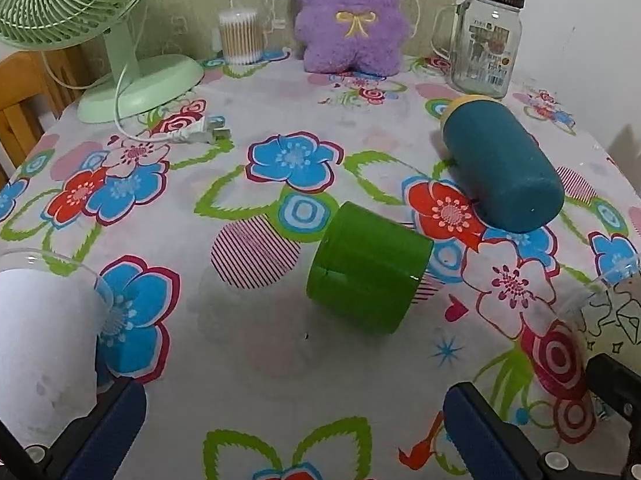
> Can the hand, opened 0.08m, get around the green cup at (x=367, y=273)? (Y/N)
Y
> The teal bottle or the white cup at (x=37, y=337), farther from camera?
the teal bottle
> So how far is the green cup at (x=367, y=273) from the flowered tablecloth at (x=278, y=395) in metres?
roughly 0.070m
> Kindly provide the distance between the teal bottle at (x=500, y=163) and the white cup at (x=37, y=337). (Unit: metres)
roughly 0.270m
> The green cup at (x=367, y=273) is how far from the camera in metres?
roughly 0.149m
